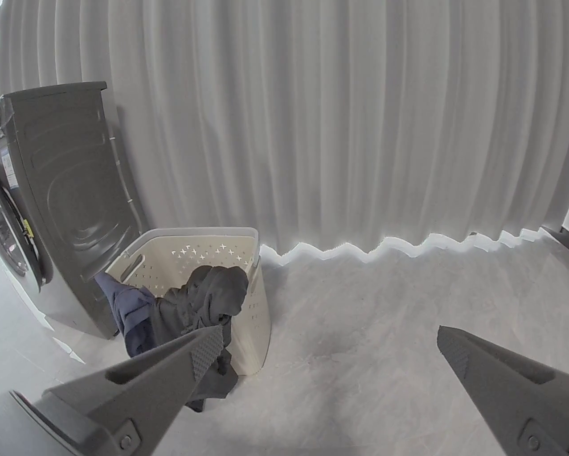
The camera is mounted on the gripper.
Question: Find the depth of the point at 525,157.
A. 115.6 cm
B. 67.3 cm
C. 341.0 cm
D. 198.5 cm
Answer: B. 67.3 cm

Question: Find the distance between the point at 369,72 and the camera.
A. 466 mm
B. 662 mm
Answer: B. 662 mm

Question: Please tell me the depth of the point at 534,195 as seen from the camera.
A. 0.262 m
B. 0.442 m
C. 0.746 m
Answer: C. 0.746 m

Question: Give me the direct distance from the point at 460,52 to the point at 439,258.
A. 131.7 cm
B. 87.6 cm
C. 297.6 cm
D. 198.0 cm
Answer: B. 87.6 cm

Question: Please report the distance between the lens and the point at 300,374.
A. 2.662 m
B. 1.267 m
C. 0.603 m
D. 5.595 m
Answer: C. 0.603 m

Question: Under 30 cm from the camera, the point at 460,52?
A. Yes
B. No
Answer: B. No

